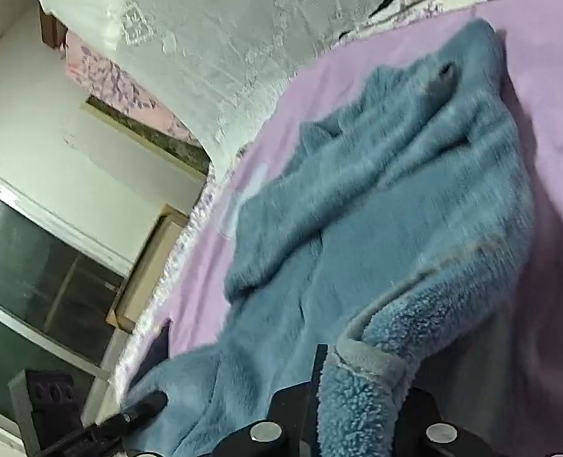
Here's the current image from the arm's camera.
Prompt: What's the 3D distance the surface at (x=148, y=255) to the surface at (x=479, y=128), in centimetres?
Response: roughly 183.1cm

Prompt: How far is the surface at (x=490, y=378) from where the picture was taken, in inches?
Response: 4.9in.

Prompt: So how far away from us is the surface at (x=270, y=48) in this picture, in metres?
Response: Its depth is about 0.919m.

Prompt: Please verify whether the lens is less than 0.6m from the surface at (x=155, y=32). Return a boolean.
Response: False

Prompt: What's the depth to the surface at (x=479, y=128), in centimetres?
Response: Depth: 19.9cm.

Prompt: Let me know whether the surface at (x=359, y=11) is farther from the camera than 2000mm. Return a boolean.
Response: False

